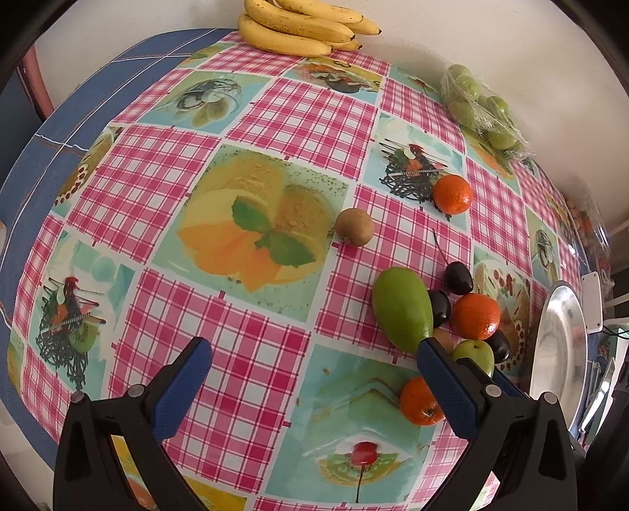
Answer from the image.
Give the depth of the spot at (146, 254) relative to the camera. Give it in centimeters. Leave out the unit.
14.2
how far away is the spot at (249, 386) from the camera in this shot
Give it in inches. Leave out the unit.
5.2
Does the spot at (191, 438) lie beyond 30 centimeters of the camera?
No.
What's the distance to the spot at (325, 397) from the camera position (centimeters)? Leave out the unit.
13.8
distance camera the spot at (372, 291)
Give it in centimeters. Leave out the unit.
14.9
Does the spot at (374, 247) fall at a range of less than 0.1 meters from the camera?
No.
